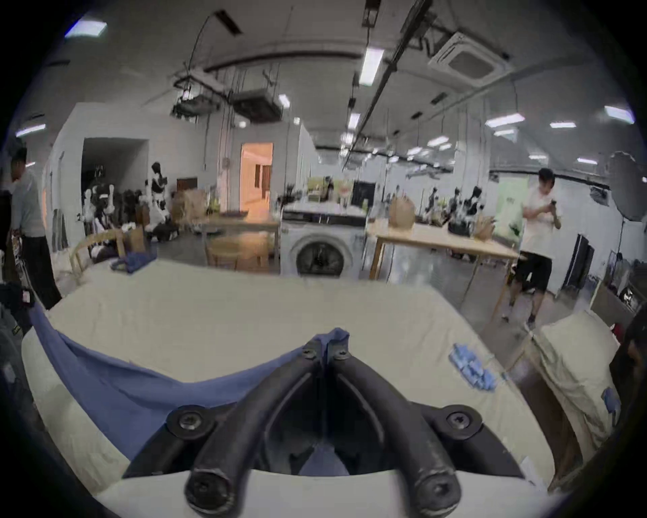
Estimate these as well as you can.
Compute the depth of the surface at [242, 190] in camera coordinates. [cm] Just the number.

591.3

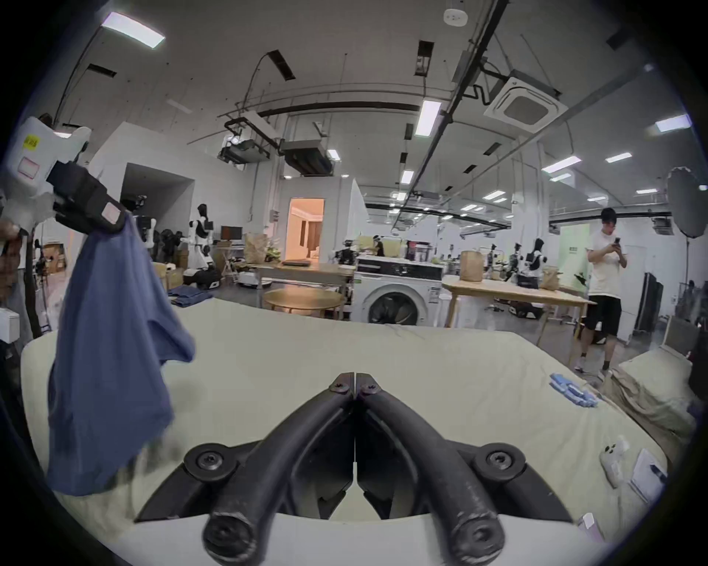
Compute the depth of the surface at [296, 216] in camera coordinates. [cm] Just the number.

656.6

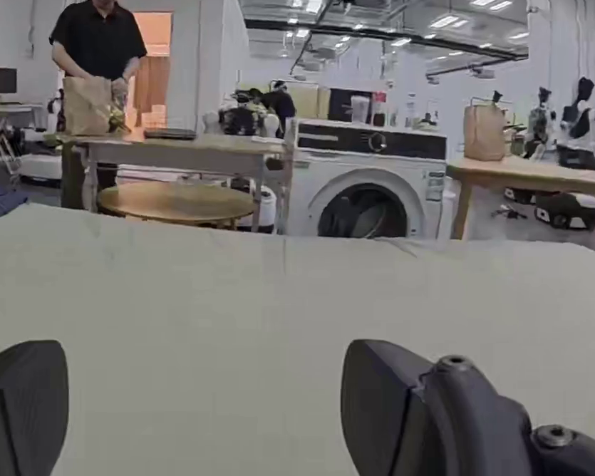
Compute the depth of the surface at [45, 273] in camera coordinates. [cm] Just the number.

59.2

